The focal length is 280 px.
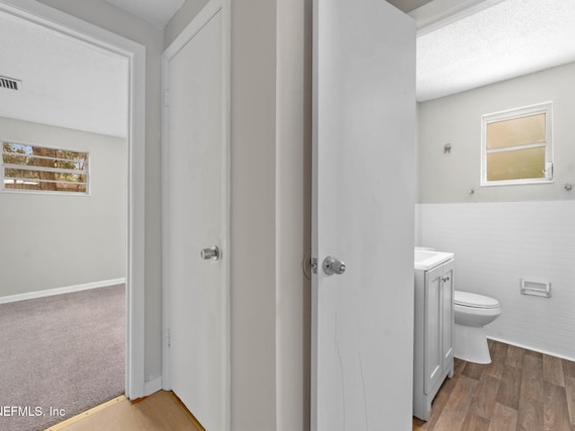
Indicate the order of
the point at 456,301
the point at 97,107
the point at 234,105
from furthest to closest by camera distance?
1. the point at 97,107
2. the point at 456,301
3. the point at 234,105

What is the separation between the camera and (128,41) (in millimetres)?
1597

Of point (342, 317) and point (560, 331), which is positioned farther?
point (560, 331)

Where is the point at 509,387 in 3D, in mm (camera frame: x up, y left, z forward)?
(-1136, -1465, 1941)

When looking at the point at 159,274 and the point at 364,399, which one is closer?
the point at 364,399

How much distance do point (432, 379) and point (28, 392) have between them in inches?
97.3

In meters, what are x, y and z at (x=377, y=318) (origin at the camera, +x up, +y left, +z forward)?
(-0.41, -0.35, 1.14)

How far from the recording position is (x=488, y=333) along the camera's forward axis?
2.71m

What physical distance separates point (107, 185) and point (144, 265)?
3397mm

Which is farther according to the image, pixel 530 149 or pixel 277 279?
pixel 530 149

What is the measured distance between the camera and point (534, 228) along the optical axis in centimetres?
249

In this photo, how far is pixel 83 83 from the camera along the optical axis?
8.36ft

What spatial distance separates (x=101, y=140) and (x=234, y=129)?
417cm

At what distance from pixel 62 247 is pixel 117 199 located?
1022 mm

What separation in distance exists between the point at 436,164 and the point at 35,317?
15.1ft

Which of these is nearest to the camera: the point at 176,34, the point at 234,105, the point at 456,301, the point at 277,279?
the point at 277,279

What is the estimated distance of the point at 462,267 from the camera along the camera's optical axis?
2.88 meters

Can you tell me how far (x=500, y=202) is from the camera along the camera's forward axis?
106 inches

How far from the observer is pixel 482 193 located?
2.80 metres

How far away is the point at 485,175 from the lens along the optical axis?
9.23 ft

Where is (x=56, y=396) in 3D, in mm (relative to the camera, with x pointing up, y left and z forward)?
(-1116, 1430, 1701)

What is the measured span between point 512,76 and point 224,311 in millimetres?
3124

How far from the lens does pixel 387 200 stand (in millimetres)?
1177
